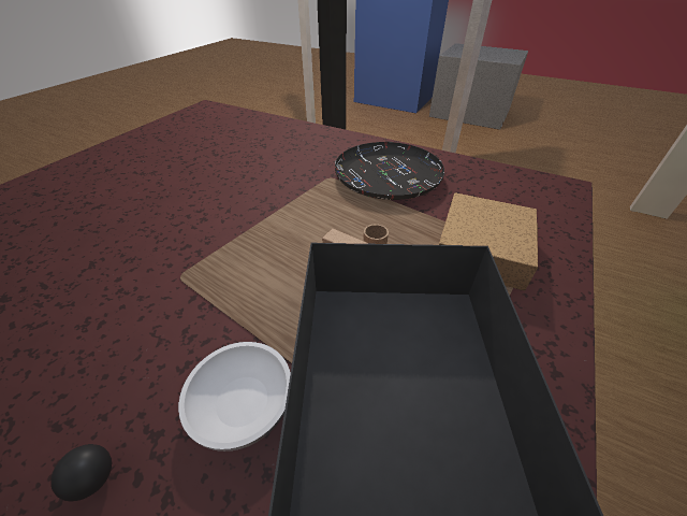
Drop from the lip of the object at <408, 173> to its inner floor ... 20 millimetres
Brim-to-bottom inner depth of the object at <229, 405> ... 25 millimetres
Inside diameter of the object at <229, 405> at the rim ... 94 millimetres
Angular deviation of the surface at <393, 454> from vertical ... 90°
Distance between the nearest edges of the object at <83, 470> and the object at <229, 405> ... 60 millimetres
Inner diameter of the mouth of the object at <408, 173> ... 207 millimetres
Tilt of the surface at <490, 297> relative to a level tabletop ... 90°
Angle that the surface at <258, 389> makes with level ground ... 0°
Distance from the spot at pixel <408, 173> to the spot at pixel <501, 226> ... 246 millimetres
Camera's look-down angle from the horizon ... 43°
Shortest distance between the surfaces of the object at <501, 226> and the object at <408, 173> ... 55 millimetres
